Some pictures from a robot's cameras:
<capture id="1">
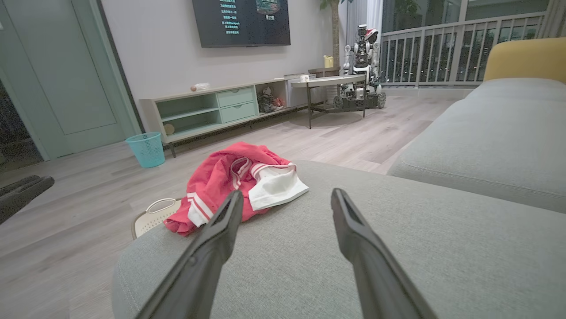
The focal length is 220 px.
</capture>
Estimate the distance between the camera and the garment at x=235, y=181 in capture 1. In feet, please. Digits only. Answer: 1.3
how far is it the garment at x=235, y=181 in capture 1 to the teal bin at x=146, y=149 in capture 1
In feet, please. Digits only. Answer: 5.5
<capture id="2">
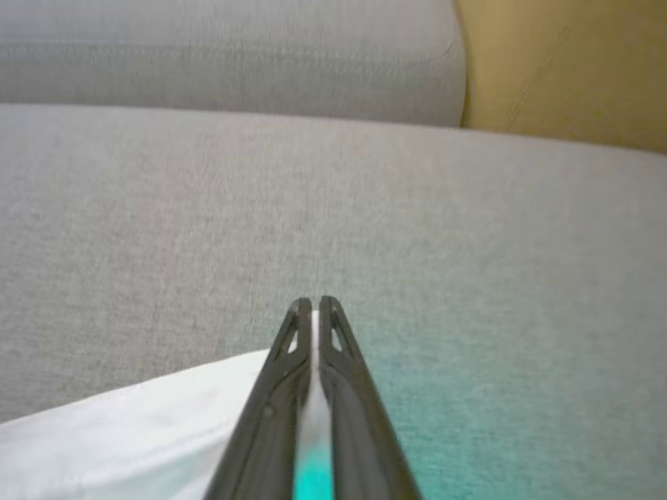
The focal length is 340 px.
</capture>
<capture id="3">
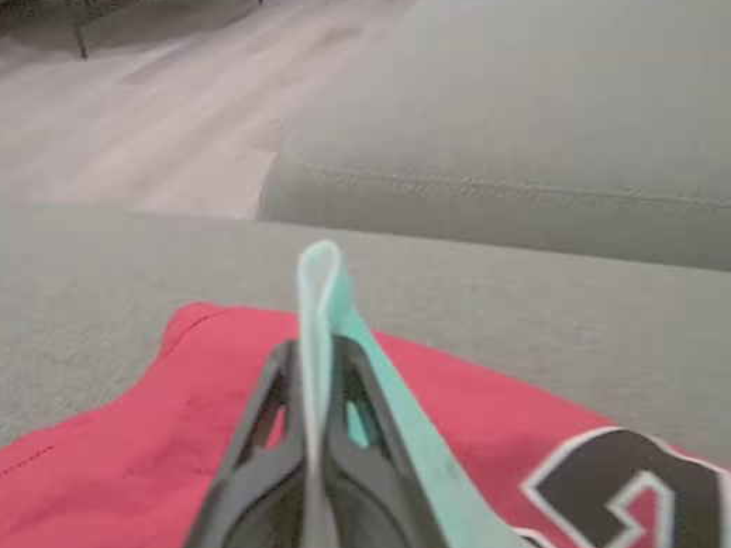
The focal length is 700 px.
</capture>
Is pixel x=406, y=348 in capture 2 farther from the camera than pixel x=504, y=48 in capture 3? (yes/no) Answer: No
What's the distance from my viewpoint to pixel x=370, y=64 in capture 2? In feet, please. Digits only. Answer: 1.0
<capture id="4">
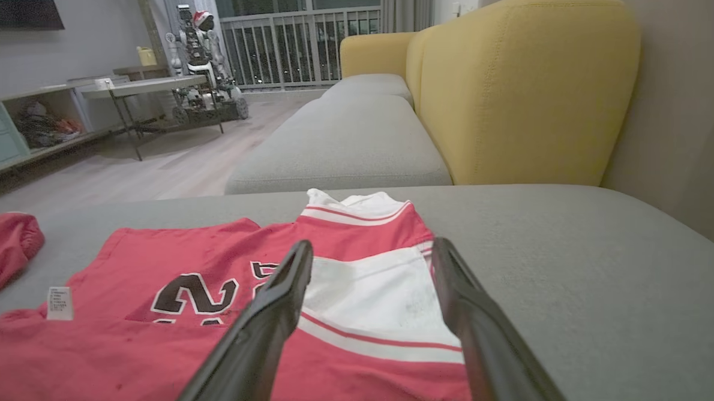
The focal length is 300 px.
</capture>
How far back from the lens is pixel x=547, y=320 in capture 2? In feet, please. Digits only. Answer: 0.5
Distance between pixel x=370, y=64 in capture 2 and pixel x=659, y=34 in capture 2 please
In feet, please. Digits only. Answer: 0.7
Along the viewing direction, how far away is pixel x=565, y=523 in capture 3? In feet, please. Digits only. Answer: 0.6
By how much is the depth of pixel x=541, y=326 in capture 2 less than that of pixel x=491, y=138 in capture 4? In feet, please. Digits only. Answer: 1.6
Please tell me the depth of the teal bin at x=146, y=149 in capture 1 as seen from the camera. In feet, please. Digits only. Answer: 5.7
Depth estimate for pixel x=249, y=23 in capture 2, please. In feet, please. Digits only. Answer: 1.0
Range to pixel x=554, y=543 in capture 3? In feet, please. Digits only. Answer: 0.6
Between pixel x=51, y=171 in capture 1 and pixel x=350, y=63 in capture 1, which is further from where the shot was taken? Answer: pixel x=350, y=63 in capture 1
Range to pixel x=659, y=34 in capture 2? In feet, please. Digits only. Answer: 0.8
